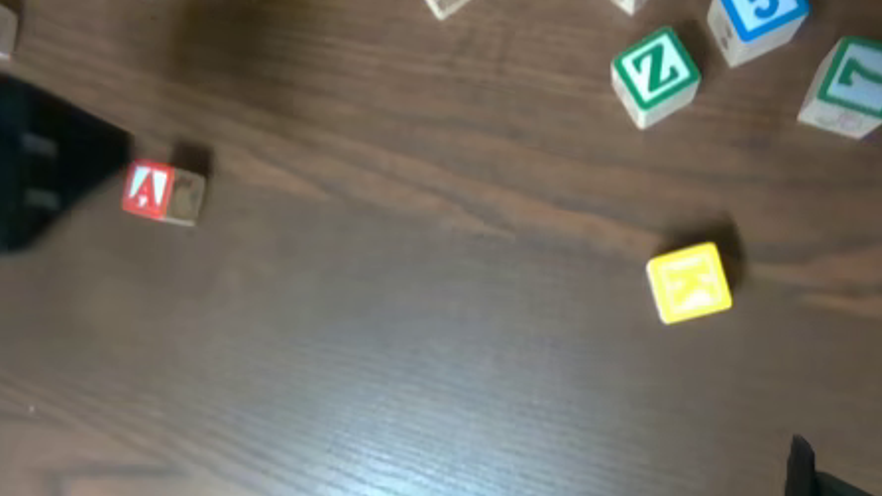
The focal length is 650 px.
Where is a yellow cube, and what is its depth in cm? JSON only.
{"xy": [686, 272], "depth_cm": 28.8}
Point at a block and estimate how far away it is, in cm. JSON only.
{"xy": [863, 74], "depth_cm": 26.9}
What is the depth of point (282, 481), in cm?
37.6
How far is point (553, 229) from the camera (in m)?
0.33
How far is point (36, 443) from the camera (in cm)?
42.3
